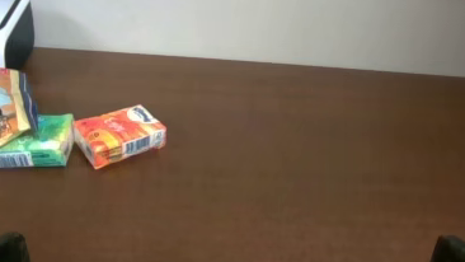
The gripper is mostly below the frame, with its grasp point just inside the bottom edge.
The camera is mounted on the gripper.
Question: please estimate depth for the box at [117, 135]
Give it in cm. Just the number.
Answer: 38.7

Question: Left or right of the claw is the box at [117, 135]?
Answer: left

